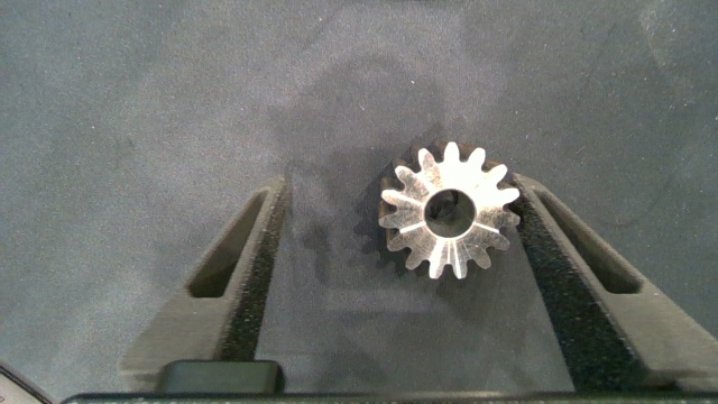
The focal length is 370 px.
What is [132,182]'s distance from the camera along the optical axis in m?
0.133

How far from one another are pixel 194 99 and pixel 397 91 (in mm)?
70

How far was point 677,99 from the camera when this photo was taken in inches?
4.80

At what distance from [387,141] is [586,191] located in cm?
7.3

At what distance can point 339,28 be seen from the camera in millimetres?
120

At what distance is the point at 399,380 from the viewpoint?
0.493ft

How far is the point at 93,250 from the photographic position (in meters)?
0.140

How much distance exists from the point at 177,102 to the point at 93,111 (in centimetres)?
3.1

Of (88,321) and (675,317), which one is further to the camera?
(88,321)

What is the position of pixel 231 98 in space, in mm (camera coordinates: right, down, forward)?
(-46, -36, 126)

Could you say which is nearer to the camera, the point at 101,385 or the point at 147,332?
the point at 147,332

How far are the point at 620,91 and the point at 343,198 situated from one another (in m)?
0.101

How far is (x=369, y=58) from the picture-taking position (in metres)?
0.122

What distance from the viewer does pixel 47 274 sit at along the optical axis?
143 millimetres

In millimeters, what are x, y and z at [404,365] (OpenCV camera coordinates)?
(16, 66, 148)

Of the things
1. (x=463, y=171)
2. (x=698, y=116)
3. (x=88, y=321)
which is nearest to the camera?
(x=463, y=171)

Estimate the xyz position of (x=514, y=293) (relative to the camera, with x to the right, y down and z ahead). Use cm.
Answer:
(5.8, 3.5, 13.9)

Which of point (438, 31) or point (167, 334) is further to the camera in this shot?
point (438, 31)

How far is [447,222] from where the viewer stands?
11.3 centimetres

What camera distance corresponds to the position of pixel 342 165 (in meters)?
0.129

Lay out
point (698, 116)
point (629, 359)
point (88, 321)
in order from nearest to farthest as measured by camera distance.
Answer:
point (629, 359), point (698, 116), point (88, 321)

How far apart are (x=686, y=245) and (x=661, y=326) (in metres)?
0.088
